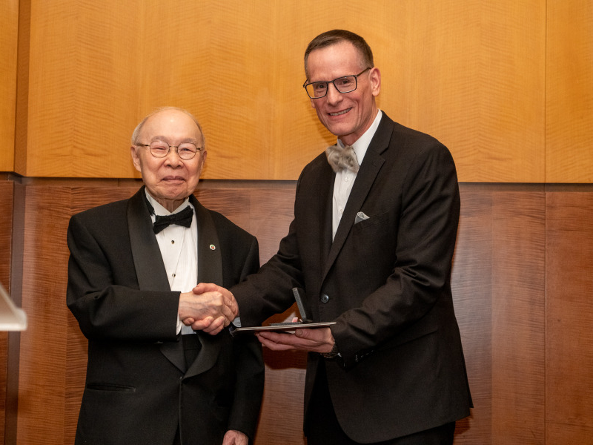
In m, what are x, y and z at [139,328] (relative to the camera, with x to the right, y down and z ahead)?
(-0.61, 0.42, 2.38)

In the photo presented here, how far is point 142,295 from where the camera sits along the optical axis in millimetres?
2402

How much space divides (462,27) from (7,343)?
2943mm

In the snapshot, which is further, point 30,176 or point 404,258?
point 30,176

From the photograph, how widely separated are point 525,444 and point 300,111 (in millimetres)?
2131

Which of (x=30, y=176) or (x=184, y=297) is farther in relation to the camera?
(x=30, y=176)

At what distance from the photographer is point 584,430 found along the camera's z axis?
3.13 meters

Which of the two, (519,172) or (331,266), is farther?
(519,172)

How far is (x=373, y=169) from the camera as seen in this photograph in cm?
251

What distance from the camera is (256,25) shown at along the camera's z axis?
337 cm

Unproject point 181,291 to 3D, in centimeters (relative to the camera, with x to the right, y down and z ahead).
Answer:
(-49, 29, 259)

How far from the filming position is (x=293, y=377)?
3.31 meters

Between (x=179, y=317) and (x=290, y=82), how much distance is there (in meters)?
1.54

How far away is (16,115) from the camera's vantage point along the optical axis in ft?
10.9

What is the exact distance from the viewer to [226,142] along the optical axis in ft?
11.1

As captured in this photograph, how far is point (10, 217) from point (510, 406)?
2.80 m

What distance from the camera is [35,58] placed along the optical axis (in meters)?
3.37

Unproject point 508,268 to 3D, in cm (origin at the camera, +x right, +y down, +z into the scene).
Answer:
(112, 24, 322)

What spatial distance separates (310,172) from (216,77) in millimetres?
880

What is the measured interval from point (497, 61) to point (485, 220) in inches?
33.8

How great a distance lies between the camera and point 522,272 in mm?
3203
